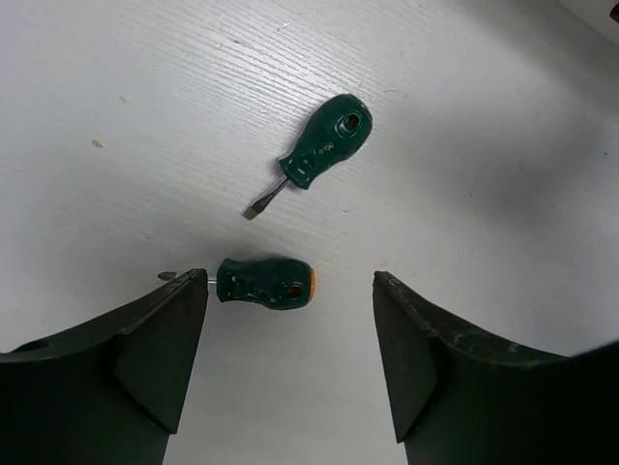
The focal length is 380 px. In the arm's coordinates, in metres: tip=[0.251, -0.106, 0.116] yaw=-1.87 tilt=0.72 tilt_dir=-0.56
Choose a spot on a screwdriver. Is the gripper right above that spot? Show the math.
Screwdriver: pixel (336, 131)
Spot straight below the gripper: (260, 230)
Error right in the image ≈ 0.041 m
Error up in the image ≈ 0.062 m
Image right, in the arm's axes = (cos(yaw), sin(yaw)) = (cos(-1.87), sin(-1.87)) = (-0.295, -0.956)
Image up, in the arm's axes = (-sin(yaw), cos(yaw)) = (0.956, -0.295)
Move = error right × image right + error up × image up = 0.041 × (-0.295, -0.956) + 0.062 × (0.956, -0.295) = (0.047, -0.057) m
Goal = tip + move = (0.251, -0.106) + (0.047, -0.057) = (0.298, -0.163) m
Distance to move = √(0.047² + (-0.057)²) = 0.074 m
Lined up (within 0.02 m)? 0.074 ≥ 0.02, so no
